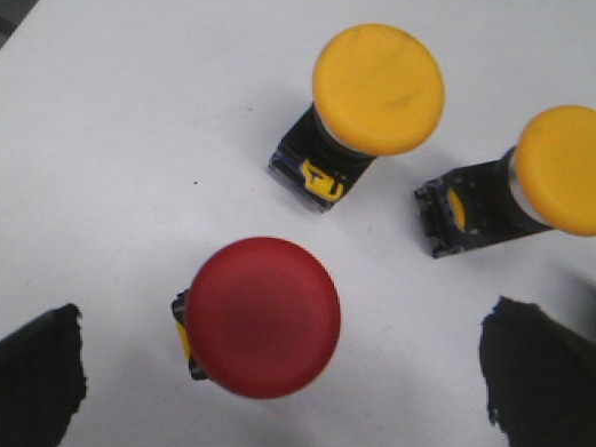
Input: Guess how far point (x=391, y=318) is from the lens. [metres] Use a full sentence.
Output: The depth of point (x=391, y=318) is 0.220 m.
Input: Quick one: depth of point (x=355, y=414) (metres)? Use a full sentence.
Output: The depth at point (x=355, y=414) is 0.210 m.
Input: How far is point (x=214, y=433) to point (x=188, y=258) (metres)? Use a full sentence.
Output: Going straight from point (x=214, y=433) to point (x=188, y=258) covers 0.063 m.
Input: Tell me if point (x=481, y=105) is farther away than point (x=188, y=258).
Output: yes
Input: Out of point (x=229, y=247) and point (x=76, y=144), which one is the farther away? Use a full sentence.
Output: In terms of distance to the camera, between point (x=229, y=247) and point (x=76, y=144) the larger belongs to point (x=76, y=144).
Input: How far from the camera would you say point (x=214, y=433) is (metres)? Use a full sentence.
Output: From the viewpoint of this photo, point (x=214, y=433) is 0.199 m away.
